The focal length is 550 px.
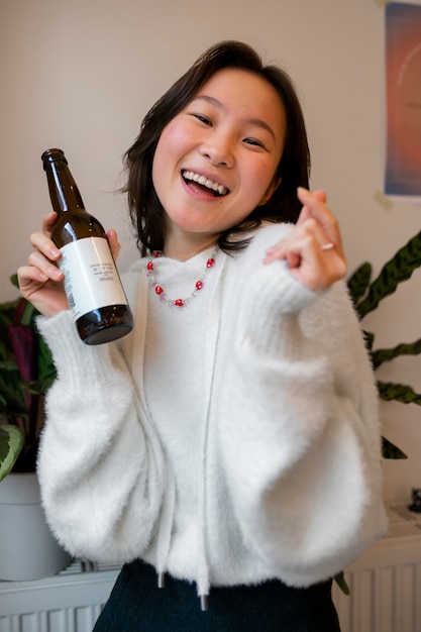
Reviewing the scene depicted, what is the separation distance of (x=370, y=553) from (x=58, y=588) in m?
0.60

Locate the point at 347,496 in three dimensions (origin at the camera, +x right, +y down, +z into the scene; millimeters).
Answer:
(131, 172, 523)

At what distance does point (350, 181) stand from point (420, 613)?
0.94 m

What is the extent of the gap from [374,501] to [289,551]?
0.12 m

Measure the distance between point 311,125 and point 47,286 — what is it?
2.52ft

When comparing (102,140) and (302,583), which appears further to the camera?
(102,140)

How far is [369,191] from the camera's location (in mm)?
1243

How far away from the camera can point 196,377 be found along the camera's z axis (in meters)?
0.68

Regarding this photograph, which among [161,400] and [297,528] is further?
[161,400]

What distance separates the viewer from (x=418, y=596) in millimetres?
1158

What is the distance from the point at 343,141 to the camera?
1226 mm

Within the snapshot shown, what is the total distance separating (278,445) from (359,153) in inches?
36.4

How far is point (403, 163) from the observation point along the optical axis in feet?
4.07

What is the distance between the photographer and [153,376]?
0.70 metres

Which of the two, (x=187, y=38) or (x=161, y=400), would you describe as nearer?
(x=161, y=400)

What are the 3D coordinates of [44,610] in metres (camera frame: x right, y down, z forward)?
(-0.29, 0.51, 0.96)

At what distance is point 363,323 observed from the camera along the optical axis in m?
1.27

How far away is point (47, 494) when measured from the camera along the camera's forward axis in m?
0.66

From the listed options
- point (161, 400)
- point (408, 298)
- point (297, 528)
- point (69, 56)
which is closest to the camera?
point (297, 528)

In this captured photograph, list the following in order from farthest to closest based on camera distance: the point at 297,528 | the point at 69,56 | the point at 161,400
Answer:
the point at 69,56 → the point at 161,400 → the point at 297,528

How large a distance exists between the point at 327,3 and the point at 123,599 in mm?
1216

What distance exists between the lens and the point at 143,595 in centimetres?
70

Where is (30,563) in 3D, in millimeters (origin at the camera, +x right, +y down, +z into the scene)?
(-313, 432, 958)
